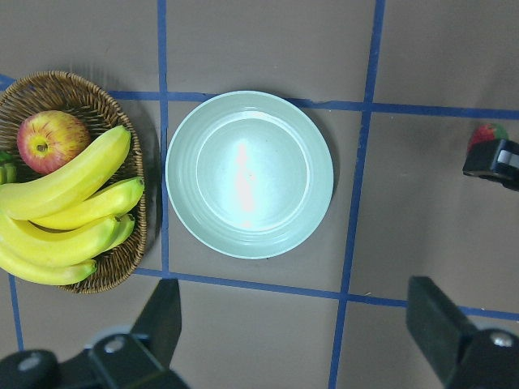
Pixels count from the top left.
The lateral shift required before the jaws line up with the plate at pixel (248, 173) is 3.8 cm to the left.
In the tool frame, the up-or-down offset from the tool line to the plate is 0.2 cm up.
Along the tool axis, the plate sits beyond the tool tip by 29.9 cm.
